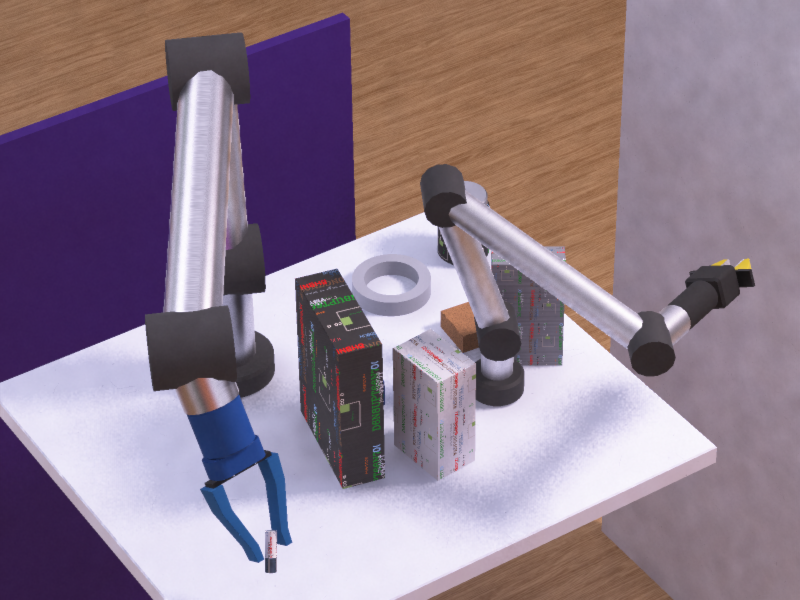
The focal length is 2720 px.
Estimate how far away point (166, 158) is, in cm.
394.3
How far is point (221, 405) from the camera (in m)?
3.17
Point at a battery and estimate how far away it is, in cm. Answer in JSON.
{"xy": [270, 551], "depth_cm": 324.6}
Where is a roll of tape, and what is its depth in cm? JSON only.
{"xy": [391, 301], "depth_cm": 372.6}
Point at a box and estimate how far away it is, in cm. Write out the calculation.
Location: (340, 378)
Edge pixels: (336, 269), (346, 487)
Size in the image = √((346 - 336)² + (487 - 269)²) = 218 px
Actual size ≈ 27.7 cm
Depth = focal length · actual size / size in the image = 2720 · 27.7 / 218 = 345.6 cm
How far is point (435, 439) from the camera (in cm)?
343.5
